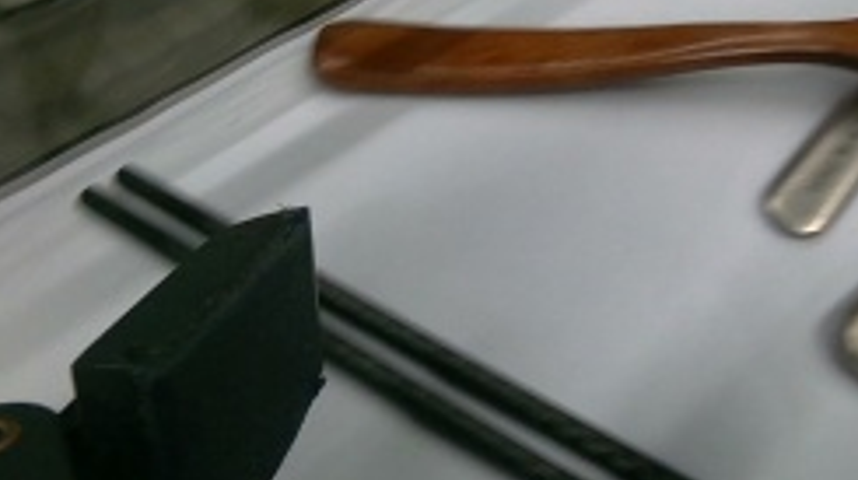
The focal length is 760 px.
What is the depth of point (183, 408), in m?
0.062
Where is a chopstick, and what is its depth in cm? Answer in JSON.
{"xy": [166, 222], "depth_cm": 13.8}
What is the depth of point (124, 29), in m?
0.130
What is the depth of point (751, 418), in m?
0.127
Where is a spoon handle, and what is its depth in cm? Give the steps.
Position in the image: (372, 54)
Opposite edges: (313, 56), (831, 56)
Span in pixels = 831 - 313 = 518 px
Actual span ≈ 10.4 cm
Depth = focal length · actual span / span in pixels = 760 · 10.4 / 518 = 15.3 cm
